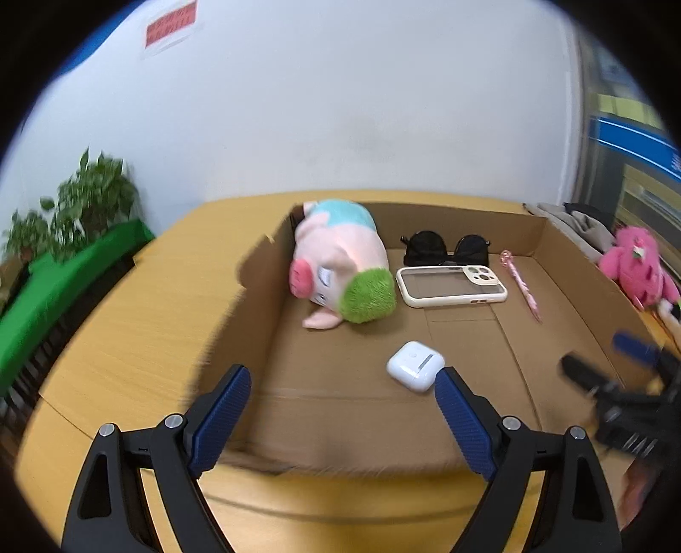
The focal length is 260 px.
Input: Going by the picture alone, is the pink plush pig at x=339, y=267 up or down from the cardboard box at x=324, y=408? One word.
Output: Up.
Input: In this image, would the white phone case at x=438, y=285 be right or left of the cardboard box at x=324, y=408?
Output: Right.
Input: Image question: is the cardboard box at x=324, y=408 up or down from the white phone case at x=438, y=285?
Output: Down.
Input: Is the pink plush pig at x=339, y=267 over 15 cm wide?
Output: No.
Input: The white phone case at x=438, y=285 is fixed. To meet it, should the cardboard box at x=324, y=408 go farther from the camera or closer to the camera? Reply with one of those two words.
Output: Farther.
